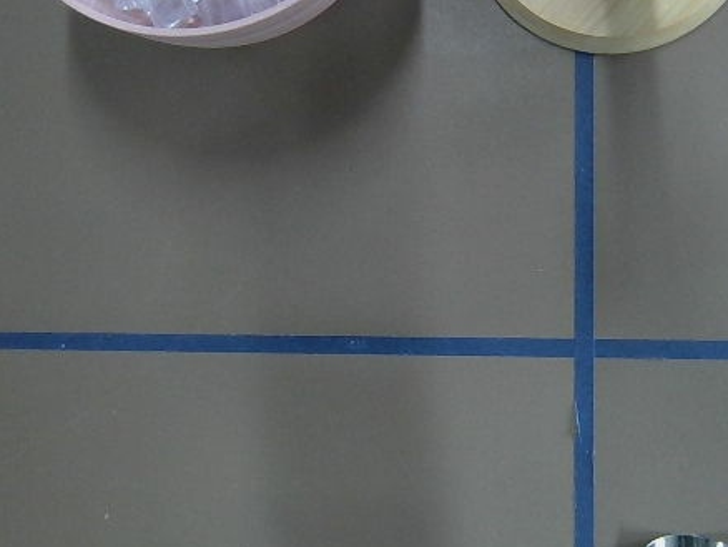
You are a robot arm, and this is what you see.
In this picture, how far from the camera is the spot at pixel (x=10, y=326)? Measure in cm.
Answer:
around 44.8 cm
For this image, is the spot at pixel (x=44, y=471) less than 86 cm away from the camera?
Answer:
yes
Find the depth of the spot at pixel (x=532, y=288). Measure in cm.
Answer:
around 40.7 cm
Tell me the distance from the viewpoint to the spot at pixel (x=22, y=93). Measure in cm.
Answer:
around 45.5 cm
